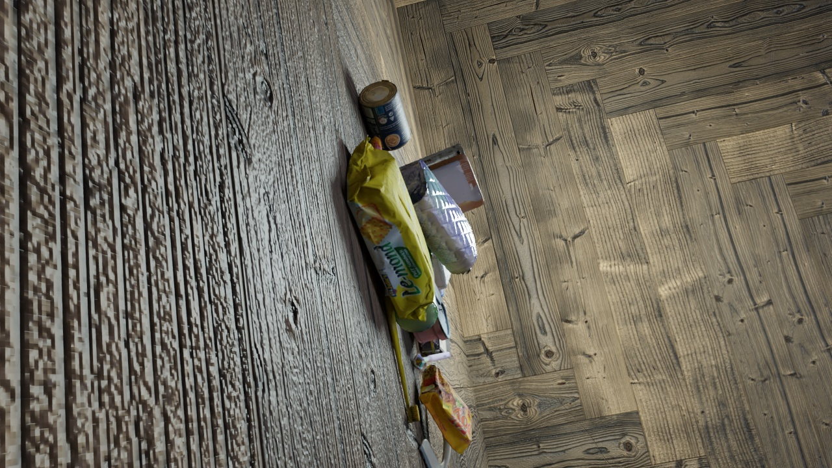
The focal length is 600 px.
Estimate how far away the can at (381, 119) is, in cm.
111.6
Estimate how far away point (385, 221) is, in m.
0.839
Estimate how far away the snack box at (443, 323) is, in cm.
125.3
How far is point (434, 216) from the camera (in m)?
1.029
